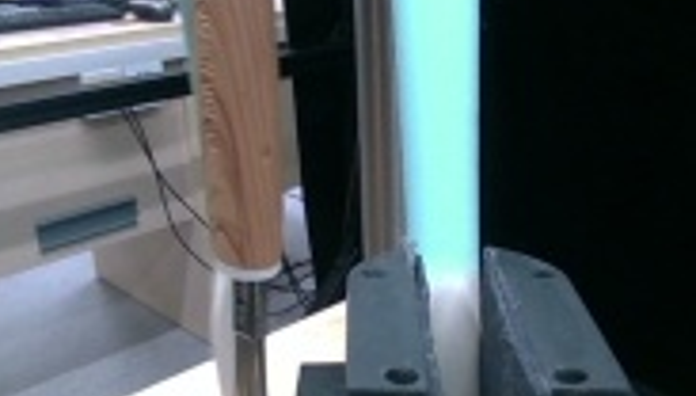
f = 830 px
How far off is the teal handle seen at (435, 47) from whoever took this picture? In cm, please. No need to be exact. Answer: 10
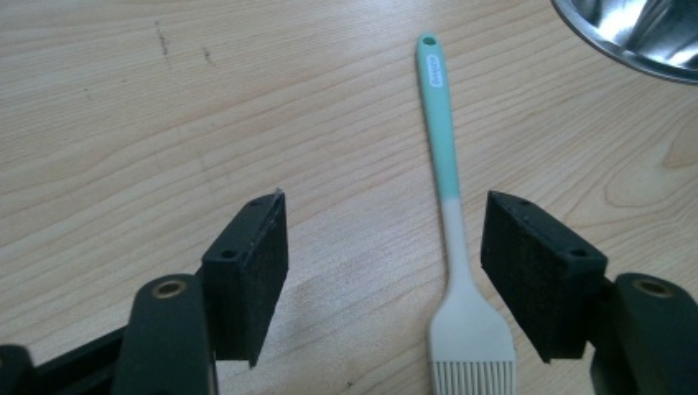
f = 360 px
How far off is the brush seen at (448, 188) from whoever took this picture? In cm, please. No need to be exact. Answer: 16
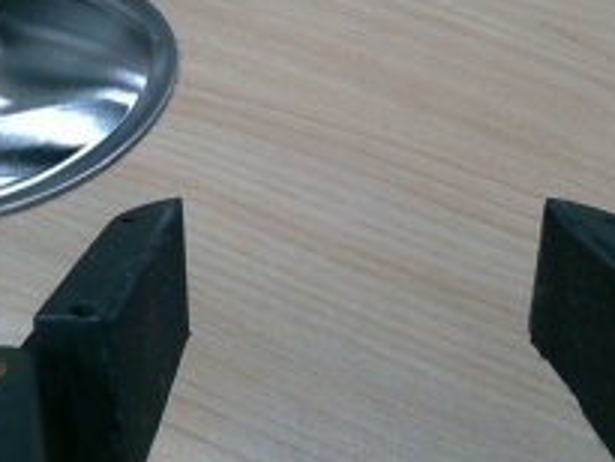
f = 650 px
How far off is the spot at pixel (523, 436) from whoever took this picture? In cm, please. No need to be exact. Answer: 17
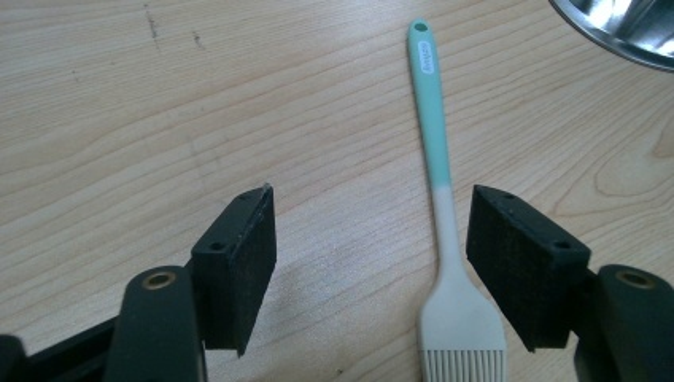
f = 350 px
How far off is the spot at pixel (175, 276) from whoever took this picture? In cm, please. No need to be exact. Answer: 7
